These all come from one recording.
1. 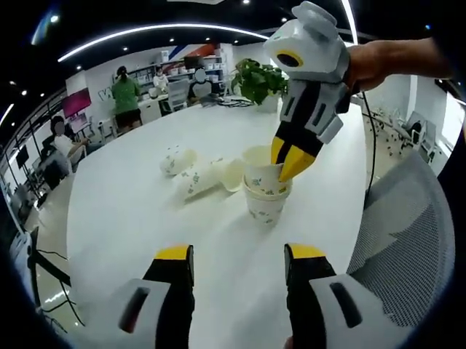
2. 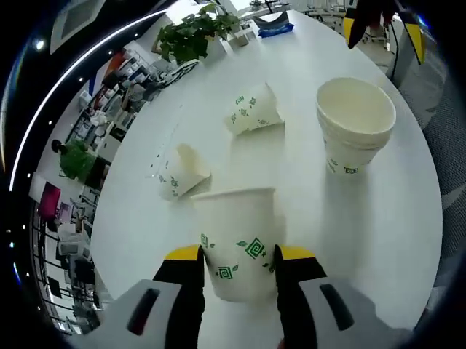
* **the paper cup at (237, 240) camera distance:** 8.9 centimetres
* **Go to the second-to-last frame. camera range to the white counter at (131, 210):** 30.1 centimetres
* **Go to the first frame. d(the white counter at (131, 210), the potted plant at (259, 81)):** 75.4 centimetres
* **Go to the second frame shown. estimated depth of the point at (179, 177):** 23.2 centimetres
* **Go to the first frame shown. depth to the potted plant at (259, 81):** 66.5 centimetres
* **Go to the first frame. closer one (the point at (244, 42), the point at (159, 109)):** the point at (159, 109)
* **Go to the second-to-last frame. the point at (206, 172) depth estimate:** 30.9 centimetres
